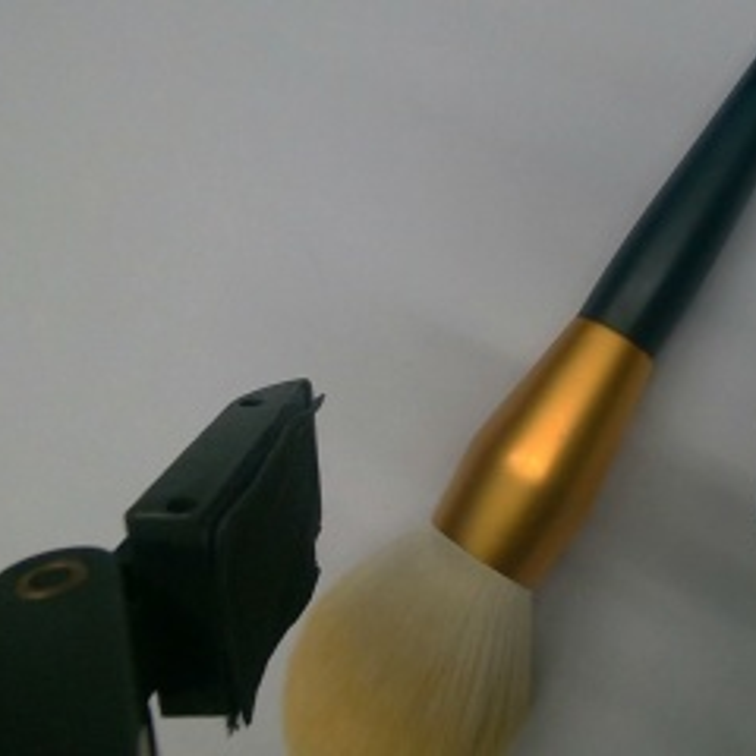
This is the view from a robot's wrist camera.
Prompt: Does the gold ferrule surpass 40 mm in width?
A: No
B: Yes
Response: A: No

